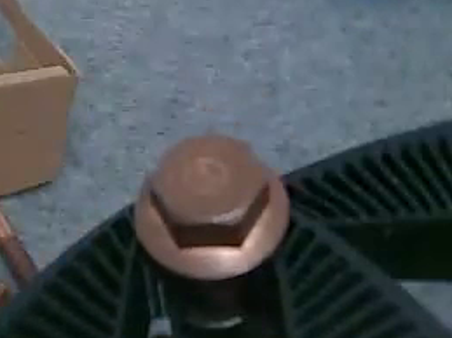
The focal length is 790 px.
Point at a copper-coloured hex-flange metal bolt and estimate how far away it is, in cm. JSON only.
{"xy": [213, 206], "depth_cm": 11.1}
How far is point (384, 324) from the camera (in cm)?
9.6
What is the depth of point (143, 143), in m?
0.435
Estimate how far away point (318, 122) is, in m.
0.498
